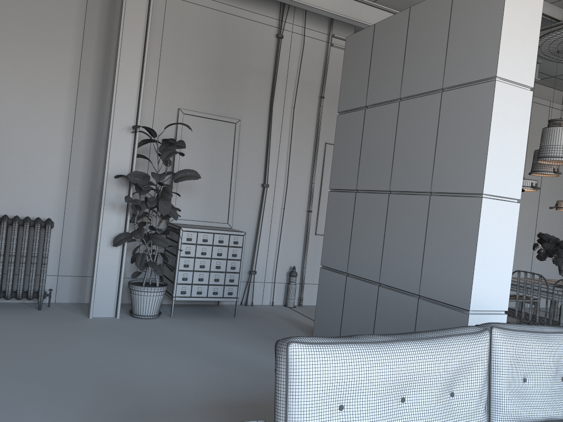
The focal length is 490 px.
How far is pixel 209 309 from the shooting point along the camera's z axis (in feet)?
20.0

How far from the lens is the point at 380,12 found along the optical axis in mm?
6513

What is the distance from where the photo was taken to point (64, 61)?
215 inches

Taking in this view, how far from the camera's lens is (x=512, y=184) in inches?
138

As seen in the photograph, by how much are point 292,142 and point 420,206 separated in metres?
3.13

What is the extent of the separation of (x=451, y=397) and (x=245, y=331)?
3.48 m

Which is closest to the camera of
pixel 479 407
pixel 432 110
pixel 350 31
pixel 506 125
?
pixel 479 407

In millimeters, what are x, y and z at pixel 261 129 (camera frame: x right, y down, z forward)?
(-262, -1089, 6550)

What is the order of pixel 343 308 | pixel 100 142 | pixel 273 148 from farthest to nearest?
pixel 273 148
pixel 100 142
pixel 343 308

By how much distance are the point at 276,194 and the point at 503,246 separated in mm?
3634

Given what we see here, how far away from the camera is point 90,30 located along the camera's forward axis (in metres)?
5.56

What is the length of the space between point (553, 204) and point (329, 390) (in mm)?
9076

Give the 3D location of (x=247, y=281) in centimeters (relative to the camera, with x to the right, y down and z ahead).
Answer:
(-46, 95, 658)

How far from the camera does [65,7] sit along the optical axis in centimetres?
543

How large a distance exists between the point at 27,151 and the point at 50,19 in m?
1.48

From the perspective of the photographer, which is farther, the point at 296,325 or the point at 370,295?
the point at 296,325

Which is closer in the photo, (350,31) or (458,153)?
(458,153)

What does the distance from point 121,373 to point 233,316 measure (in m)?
2.29

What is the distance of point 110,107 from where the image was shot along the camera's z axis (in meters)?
5.12

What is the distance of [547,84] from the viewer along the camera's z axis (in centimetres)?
954

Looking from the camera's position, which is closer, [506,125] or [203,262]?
[506,125]

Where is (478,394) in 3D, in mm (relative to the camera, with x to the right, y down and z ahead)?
(825, 767, 2040)

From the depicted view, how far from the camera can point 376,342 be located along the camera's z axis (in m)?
1.87
